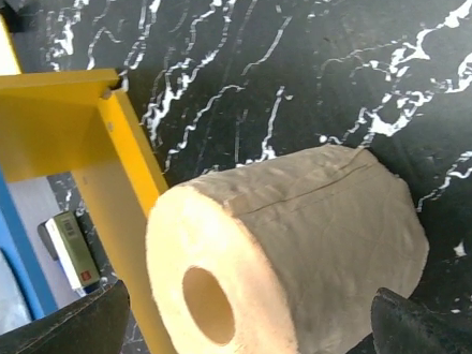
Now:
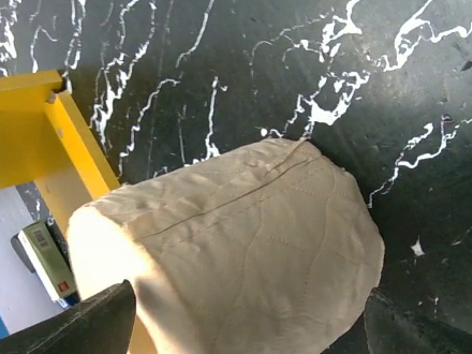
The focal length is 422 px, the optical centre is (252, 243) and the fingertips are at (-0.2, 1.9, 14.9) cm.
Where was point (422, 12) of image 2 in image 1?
out of view
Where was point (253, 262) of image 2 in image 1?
[328, 244]
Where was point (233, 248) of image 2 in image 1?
[312, 231]
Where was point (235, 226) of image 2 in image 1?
[313, 213]
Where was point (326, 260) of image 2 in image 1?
[383, 251]
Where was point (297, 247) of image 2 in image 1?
[361, 237]
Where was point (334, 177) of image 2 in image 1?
[390, 182]
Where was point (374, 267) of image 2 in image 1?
[418, 265]
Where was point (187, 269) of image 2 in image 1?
[277, 244]
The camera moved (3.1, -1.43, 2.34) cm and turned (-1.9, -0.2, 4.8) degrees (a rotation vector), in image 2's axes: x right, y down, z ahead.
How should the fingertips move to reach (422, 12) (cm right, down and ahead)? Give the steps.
Same point in image 1: out of view, so can't triangulate
Depth ≈ 14.4 cm
Right of the camera ≈ 5.9 cm
Down from the camera ≈ -8.0 cm
Offset = (right, down, depth) - fingertips = (5.9, -8.0, 14.4) - (-0.2, 1.9, 14.9) = (6.1, -9.9, -0.5) cm
Is that point where the fingertips would close? no
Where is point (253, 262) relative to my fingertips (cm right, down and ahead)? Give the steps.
Same point in image 1: (328, 244)
Lens distortion: small
With the camera's turn undone = (328, 244) rotated by (1.9, 0.2, -4.8) degrees = (329, 224)
Disparity in x = 329 - 253 = 76 px
Pixels from centre = 329 - 252 = 77 px
Depth = (focal length * move right - pixels from centre * move ahead) / disparity = (422 * 3.1 - 77 * 2.34) / 76 = (1308.2 - 180.18) / 76 = 1128.02 / 76 = 14.8 cm
Right of the camera = (x - centre x) * depth / focal length = (253 - 252) * 14.8 / 422 = 0.0 cm
Down from the camera = (y - centre y) * depth / focal length = (262 - 243) * 14.8 / 422 = 0.7 cm
Offset = (right, down, depth) - fingertips = (0.0, 0.7, 14.8) - (-0.2, 1.9, 14.9) = (0.2, -1.2, -0.1) cm
Is that point where the fingertips would close? maybe
